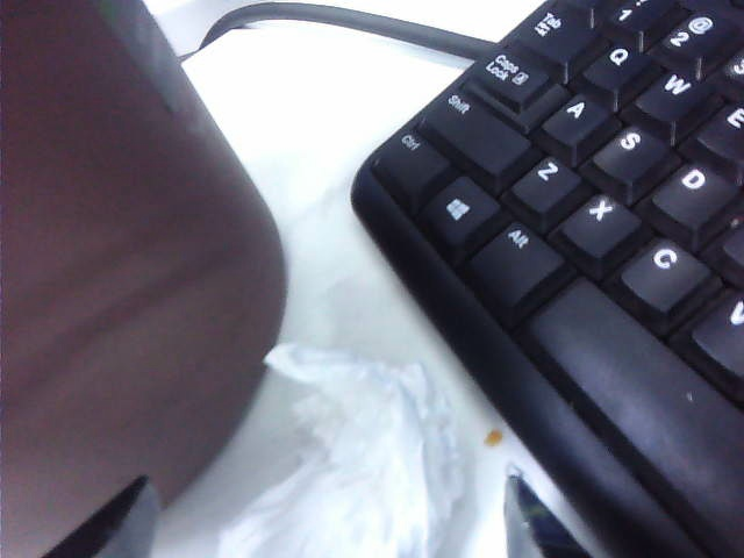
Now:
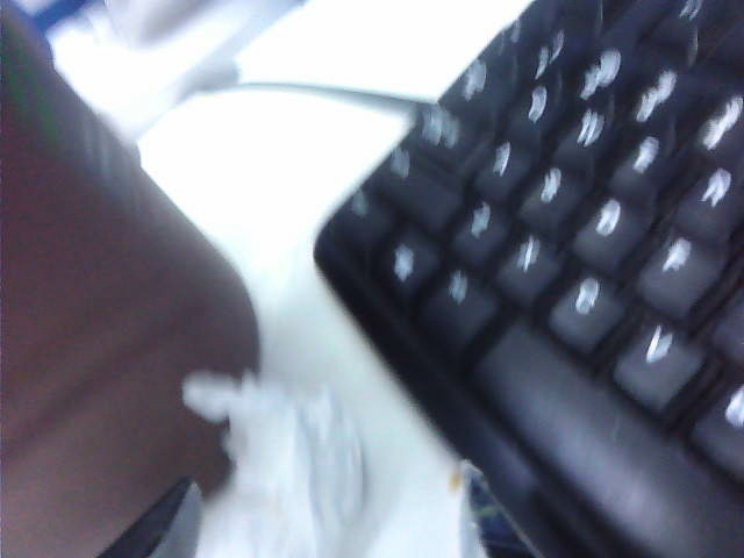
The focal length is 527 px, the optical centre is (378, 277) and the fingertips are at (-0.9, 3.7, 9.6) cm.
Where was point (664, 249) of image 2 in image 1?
out of view
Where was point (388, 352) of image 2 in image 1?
[430, 305]
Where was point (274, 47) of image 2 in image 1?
out of view
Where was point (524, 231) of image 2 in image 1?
[598, 181]
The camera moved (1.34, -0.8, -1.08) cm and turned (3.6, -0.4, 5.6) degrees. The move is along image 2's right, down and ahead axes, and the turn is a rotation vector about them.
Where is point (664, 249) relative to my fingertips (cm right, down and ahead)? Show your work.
Same point in image 1: out of view, so can't triangulate
Depth ≈ 12.5 cm
Right of the camera = (x - centre x) * depth / focal length = (664 - 378) * 12.5 / 527 = 6.8 cm
Down from the camera = (y - centre y) * depth / focal length = (249 - 277) * 12.5 / 527 = -0.7 cm
Offset = (right, down, depth) - fingertips = (6.8, -0.7, 12.5) - (-0.9, 3.7, 9.6) = (7.7, -4.4, 2.9) cm
Between the fingers? no
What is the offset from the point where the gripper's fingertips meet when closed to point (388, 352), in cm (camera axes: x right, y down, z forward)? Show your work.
Same point in image 1: (430, 305)
Lens distortion: small
With the camera's turn undone = (430, 305) rotated by (-3.6, 0.4, -5.6) degrees = (438, 333)
Shift in x = 438 - 388 = 50 px
Pixels from centre = 438 - 378 = 60 px
Depth = (focal length * move right - pixels from centre * move ahead) / shift = (527 * 1.34 - 60 * (-1.08)) / 50 = (706.18 - (-64.8)) / 50 = 770.98 / 50 = 15.4 cm
Right of the camera = (x - centre x) * depth / focal length = (388 - 378) * 15.4 / 527 = 0.3 cm
Down from the camera = (y - centre y) * depth / focal length = (352 - 277) * 15.4 / 527 = 2.2 cm
Offset = (right, down, depth) - fingertips = (0.3, 2.2, 15.4) - (-0.9, 3.7, 9.6) = (1.2, -1.5, 5.8) cm
Between the fingers? no
